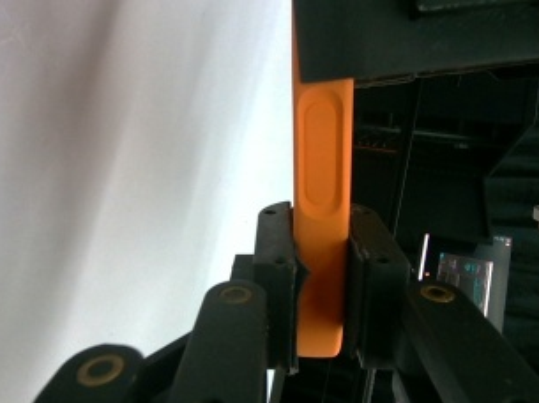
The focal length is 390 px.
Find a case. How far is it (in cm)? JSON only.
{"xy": [320, 220], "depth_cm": 8.6}
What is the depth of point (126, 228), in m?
0.165
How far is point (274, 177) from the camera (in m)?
0.339
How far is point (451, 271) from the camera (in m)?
1.726
